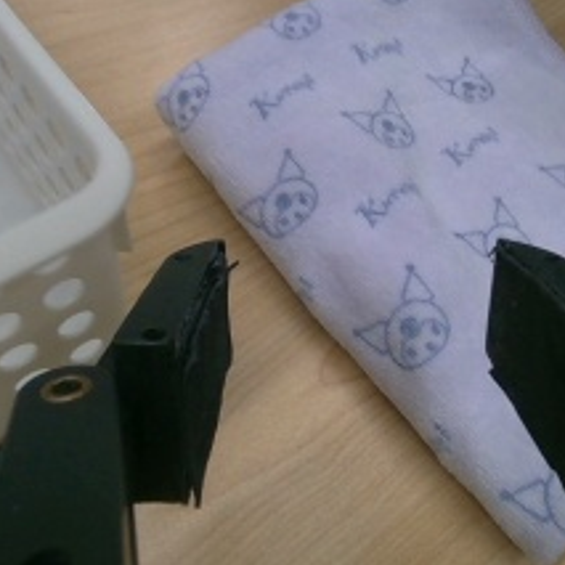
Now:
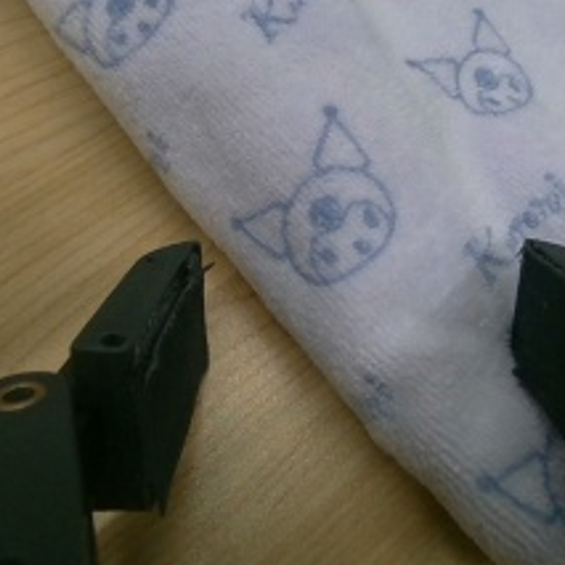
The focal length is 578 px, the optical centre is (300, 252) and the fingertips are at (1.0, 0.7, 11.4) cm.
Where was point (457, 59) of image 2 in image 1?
[485, 231]
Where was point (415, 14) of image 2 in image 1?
[458, 202]
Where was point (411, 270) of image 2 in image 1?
[460, 359]
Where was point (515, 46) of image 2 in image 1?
[521, 221]
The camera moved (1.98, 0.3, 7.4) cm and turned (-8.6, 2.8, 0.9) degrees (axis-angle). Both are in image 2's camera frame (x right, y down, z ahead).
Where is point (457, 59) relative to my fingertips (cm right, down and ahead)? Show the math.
Match in image 1: (485, 231)
Lens distortion: small
With the camera's turn undone = (485, 231) rotated by (8.6, -2.8, -0.9) degrees = (456, 141)
Parallax in y = 141 - 59 = 82 px
Pixels from centre = 141 - 252 = -111 px
Depth = (focal length * move down - pixels from centre * move ahead) / parallax = (578 * 0.3 - (-111) * 7.4) / 82 = (173.4 - (-821.4)) / 82 = 994.8 / 82 = 12.1 cm
Right of the camera = (x - centre x) * depth / focal length = (457 - 300) * 12.1 / 578 = 3.3 cm
Down from the camera = (y - centre y) * depth / focal length = (59 - 252) * 12.1 / 578 = -4.0 cm
From the fingertips = (right, down, depth) - fingertips = (3.3, -4.0, 12.1) - (1.0, 0.7, 11.4) = (2.3, -4.7, 0.7) cm
Would closing now pinch that exact spot? no
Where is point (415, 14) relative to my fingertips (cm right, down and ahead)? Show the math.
Match in image 1: (458, 202)
Lens distortion: small
With the camera's turn undone = (458, 202) rotated by (8.6, -2.8, -0.9) degrees = (430, 112)
Parallax in y = 112 - 14 = 98 px
Pixels from centre = 112 - 252 = -140 px
Depth = (focal length * move down - pixels from centre * move ahead) / parallax = (578 * 0.3 - (-140) * 7.4) / 98 = (173.4 - (-1036)) / 98 = 1209.4 / 98 = 12.3 cm
Right of the camera = (x - centre x) * depth / focal length = (415 - 300) * 12.3 / 578 = 2.4 cm
Down from the camera = (y - centre y) * depth / focal length = (14 - 252) * 12.3 / 578 = -5.1 cm
From the fingertips = (right, down, depth) - fingertips = (2.4, -5.1, 12.3) - (1.0, 0.7, 11.4) = (1.4, -5.8, 0.9) cm
Would closing now pinch that exact spot? no
